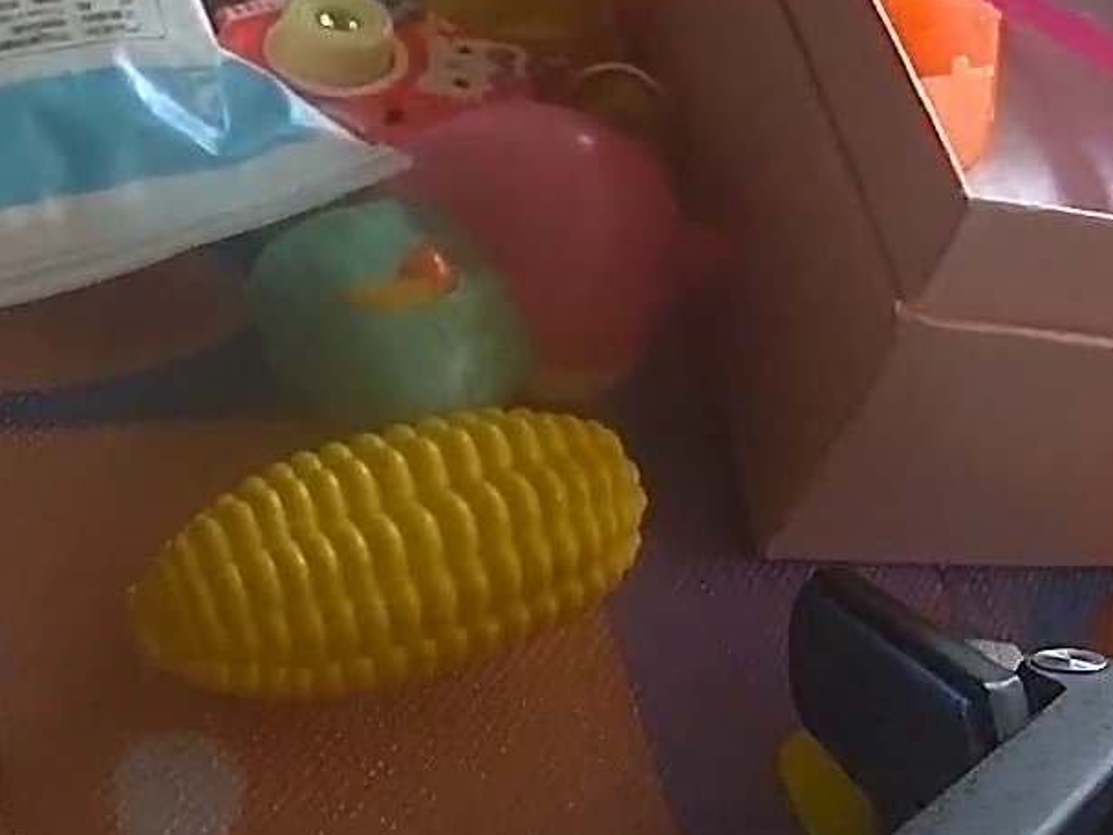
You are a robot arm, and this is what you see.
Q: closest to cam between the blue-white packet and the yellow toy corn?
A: the yellow toy corn
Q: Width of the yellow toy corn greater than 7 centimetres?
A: no
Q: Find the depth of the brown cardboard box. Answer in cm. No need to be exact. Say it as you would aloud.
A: sixteen centimetres
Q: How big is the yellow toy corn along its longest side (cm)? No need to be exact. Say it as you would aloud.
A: six centimetres
